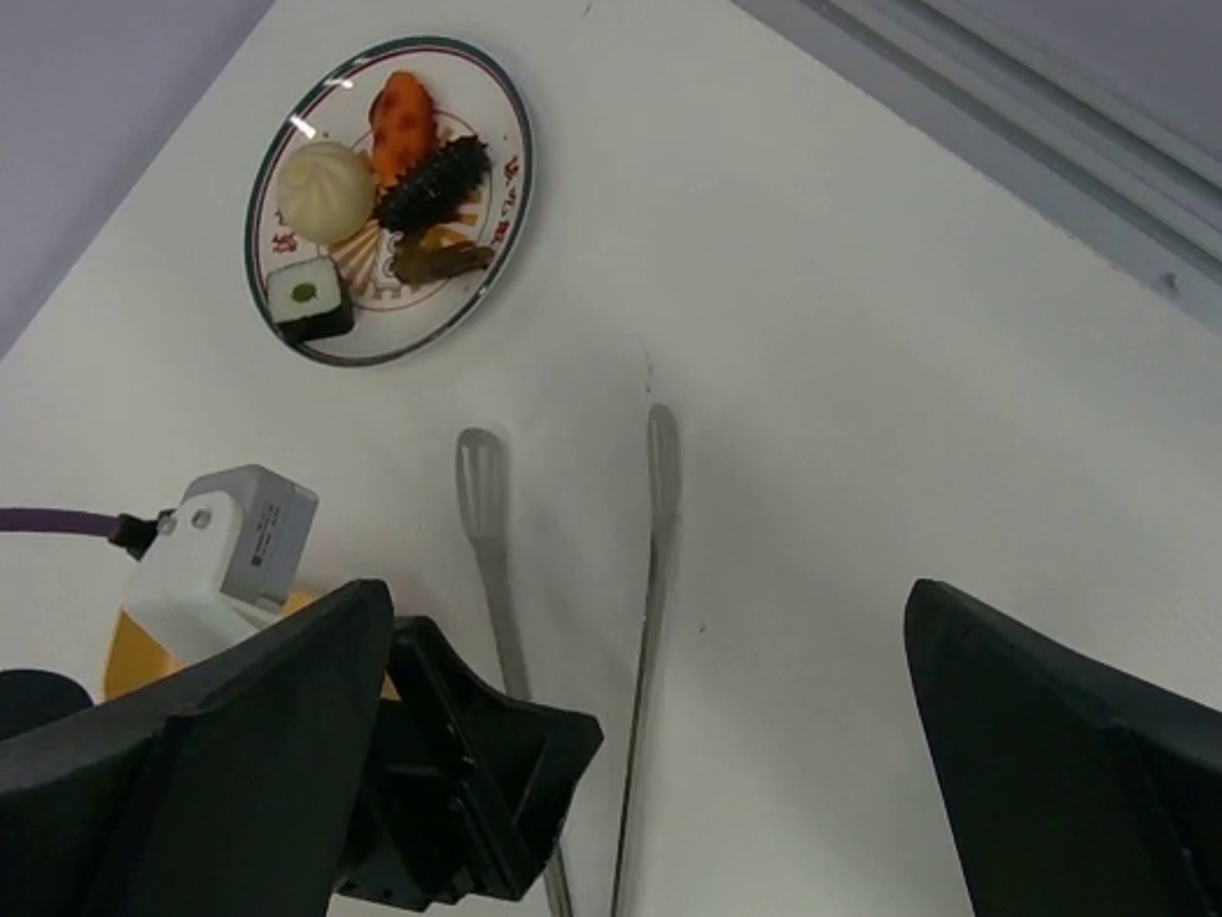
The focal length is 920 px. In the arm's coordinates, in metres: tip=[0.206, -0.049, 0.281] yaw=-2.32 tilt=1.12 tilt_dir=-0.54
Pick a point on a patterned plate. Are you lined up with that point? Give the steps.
Patterned plate: at (399, 318)
Going straight down, the gripper lands at: (896, 649)
Offset right in the picture ≈ -0.263 m
Offset up in the picture ≈ 0.189 m
Picture right, in the arm's axes = (cos(yaw), sin(yaw)) = (cos(-2.32), sin(-2.32)) = (-0.681, -0.732)
Picture up, in the arm's axes = (-sin(yaw), cos(yaw)) = (0.732, -0.681)
Move = offset right × picture right + offset up × picture up = -0.263 × (-0.681, -0.732) + 0.189 × (0.732, -0.681) = (0.317, 0.064) m
Target = tip + move = (0.206, -0.049) + (0.317, 0.064) = (0.523, 0.015) m
Length of the move = √(0.317² + 0.064²) = 0.323 m
Lined up (within 0.02 m)? 0.323 ≥ 0.02, so no
